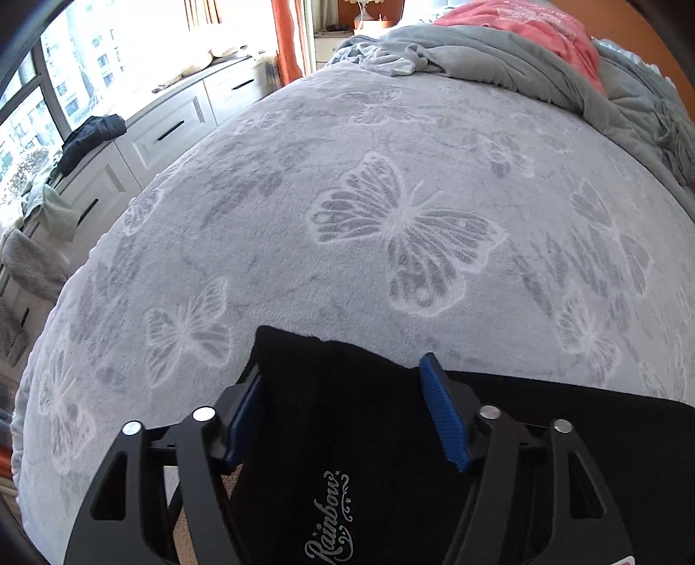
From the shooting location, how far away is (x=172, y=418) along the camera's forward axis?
0.353 feet

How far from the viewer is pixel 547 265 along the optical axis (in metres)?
0.152

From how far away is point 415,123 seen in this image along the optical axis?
0.246m

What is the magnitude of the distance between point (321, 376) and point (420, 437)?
0.051 m

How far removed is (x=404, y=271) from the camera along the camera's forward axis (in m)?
0.150

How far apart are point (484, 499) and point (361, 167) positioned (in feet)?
0.713

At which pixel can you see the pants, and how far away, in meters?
[347, 412], 0.108 meters

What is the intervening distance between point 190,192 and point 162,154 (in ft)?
3.311

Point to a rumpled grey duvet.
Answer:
[499,57]

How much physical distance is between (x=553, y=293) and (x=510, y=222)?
0.062m

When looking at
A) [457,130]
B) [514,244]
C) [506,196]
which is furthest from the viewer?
[457,130]

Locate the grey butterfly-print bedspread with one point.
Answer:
(391, 195)

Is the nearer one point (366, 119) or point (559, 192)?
point (559, 192)

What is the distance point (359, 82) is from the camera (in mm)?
325

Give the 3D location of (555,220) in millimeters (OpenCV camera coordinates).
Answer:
(177, -61, 176)

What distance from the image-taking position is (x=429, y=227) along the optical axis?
0.548ft

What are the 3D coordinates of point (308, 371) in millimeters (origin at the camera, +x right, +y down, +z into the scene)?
(-18, 35, 113)

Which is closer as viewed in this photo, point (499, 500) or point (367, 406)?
point (499, 500)

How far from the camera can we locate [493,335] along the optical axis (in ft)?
0.424

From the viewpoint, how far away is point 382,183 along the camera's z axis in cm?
18.9
